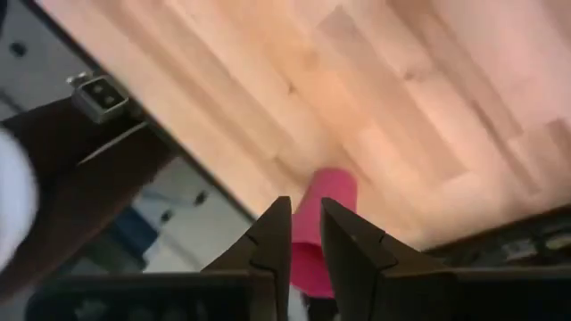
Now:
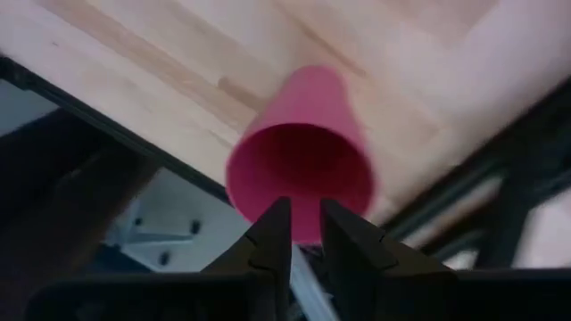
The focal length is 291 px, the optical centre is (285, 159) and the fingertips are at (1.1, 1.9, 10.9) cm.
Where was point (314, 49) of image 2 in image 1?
[339, 156]
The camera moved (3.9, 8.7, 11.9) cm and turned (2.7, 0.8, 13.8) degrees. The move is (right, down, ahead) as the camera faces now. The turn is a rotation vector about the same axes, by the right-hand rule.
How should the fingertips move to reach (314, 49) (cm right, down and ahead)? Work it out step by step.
In image 1: (339, 156)
Lens distortion: small
With the camera's turn undone = (339, 156) rotated by (-2.7, -0.8, -13.8) degrees = (334, 157)
Disparity in y = 157 - 49 = 108 px
Pixels from centre = 157 - 159 = -2 px
Depth = (focal length * move down - pixels from centre * move ahead) / disparity = (291 * 8.7 - (-2) * 11.9) / 108 = (2531.7 - (-23.8)) / 108 = 2555.5 / 108 = 23.7 cm
Right of the camera = (x - centre x) * depth / focal length = (314 - 285) * 23.7 / 291 = 2.4 cm
Down from the camera = (y - centre y) * depth / focal length = (49 - 159) * 23.7 / 291 = -9.0 cm
Offset = (right, down, depth) - fingertips = (2.4, -9.0, 23.7) - (1.1, 1.9, 10.9) = (1.3, -10.9, 12.8) cm
Between the fingers? no
